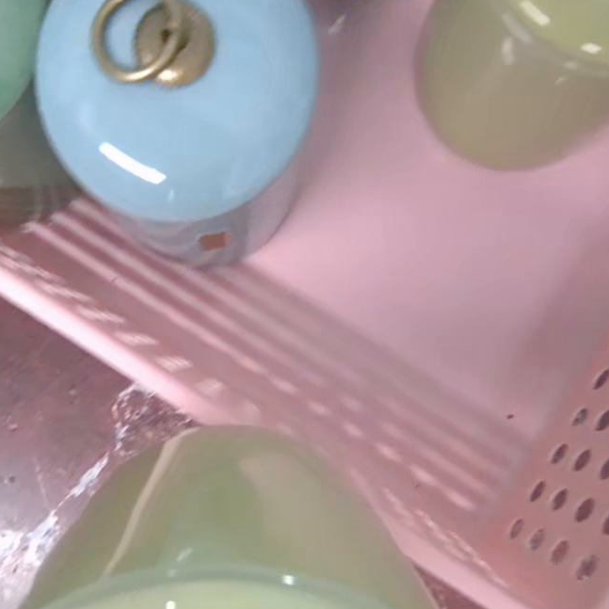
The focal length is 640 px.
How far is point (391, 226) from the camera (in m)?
0.26
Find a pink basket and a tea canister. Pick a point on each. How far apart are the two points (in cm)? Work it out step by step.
Pink basket: at (528, 344), depth: about 25.4 cm
Tea canister: at (177, 53), depth: about 16.6 cm
Gap in the image plane: about 15.1 cm
Depth gap = 25.4 - 16.6 = 8.8 cm
Straight-line distance = sqrt(gap in the image plane^2 + depth gap^2) = sqrt(15.1^2 + 8.8^2) = 17.5 cm
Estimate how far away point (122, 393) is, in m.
0.27
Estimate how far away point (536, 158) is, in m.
0.24
